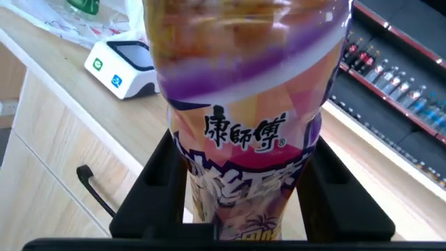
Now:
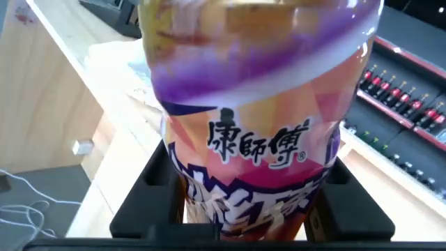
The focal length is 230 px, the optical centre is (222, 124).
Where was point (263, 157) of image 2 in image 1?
moved
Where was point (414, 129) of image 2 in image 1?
[349, 70]
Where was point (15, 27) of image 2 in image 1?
out of view
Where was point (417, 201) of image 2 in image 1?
[341, 126]
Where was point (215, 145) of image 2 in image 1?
moved
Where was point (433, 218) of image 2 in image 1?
[352, 138]
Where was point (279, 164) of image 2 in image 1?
moved
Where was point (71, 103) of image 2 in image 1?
out of view
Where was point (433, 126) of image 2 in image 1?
[363, 67]
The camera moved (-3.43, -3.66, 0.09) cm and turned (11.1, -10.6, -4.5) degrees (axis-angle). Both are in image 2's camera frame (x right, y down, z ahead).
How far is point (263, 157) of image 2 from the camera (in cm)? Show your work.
Match in image 1: it moved, so can't triangulate
Depth ~ 6.4 cm
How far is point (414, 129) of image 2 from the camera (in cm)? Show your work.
Match in image 1: (349, 70)
Lens distortion: small
Corrected for the turn = (349, 70) rotated by (-11.1, 10.6, 4.5) degrees = (410, 124)
Disparity in y = 124 - 129 = -5 px, too small to triangulate
Depth ~ 166.1 cm
